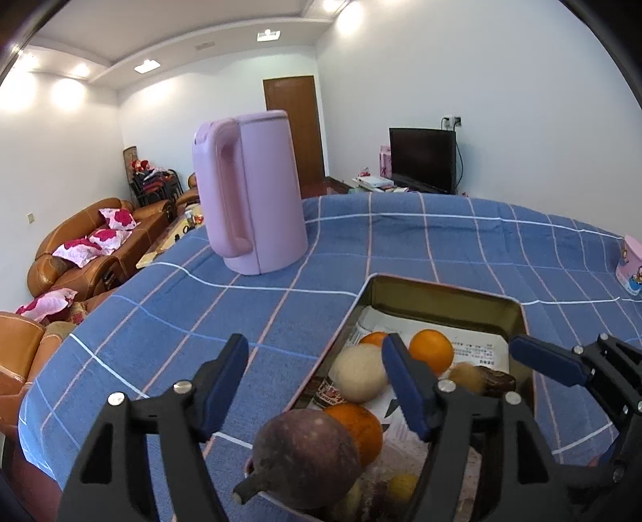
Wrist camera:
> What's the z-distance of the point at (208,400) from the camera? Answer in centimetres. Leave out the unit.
6.8
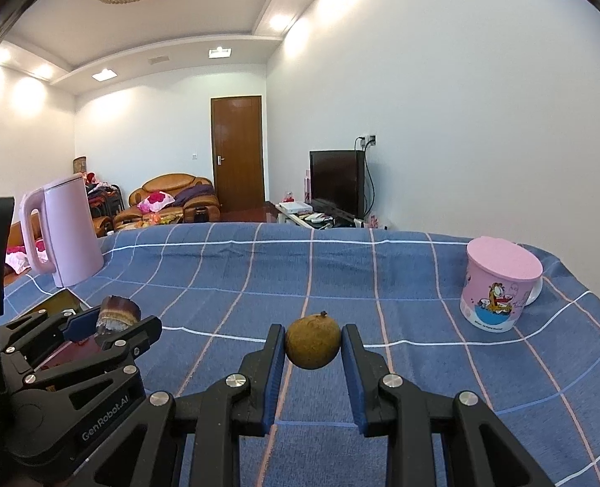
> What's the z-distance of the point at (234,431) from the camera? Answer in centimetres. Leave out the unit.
5.5
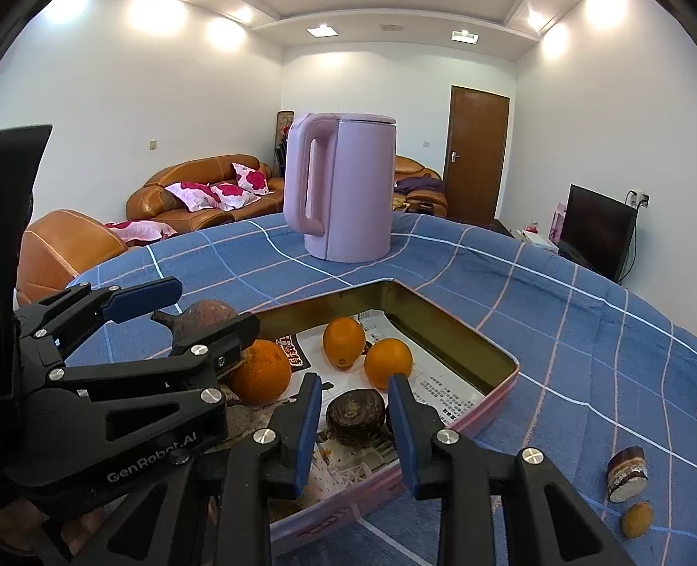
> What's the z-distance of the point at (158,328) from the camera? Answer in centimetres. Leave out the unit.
24.4
